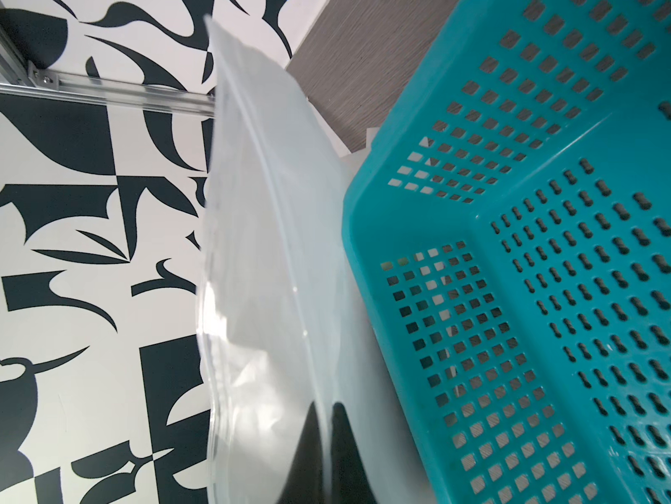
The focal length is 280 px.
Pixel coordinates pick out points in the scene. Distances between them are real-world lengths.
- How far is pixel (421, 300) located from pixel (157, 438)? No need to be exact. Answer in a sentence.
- In the real scene, pixel (421, 300) and pixel (157, 438) are separated by 0.66 m, point to point.
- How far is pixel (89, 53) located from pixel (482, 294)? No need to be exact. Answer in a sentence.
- In the real scene, pixel (89, 53) and pixel (482, 294) are separated by 0.66 m, point to point.
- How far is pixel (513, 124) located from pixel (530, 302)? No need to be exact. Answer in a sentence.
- In the real scene, pixel (513, 124) and pixel (530, 302) are separated by 0.12 m, point to point.
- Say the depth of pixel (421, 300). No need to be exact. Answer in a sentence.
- In this image, the depth of pixel (421, 300) is roughly 0.19 m.
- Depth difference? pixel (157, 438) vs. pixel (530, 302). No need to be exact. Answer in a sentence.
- Measured from the camera, pixel (157, 438) sits behind pixel (530, 302) by 0.38 m.
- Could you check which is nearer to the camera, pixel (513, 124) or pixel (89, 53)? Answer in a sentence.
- Of pixel (513, 124) and pixel (89, 53), the camera is closer to pixel (513, 124).
